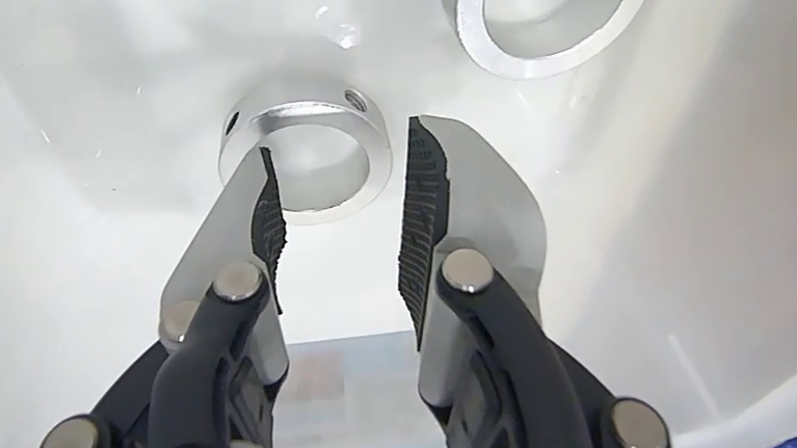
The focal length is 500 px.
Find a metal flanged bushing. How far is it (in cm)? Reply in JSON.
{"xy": [315, 168], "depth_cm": 16.8}
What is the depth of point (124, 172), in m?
0.158
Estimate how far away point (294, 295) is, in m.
0.223
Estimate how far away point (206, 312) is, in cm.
8.3
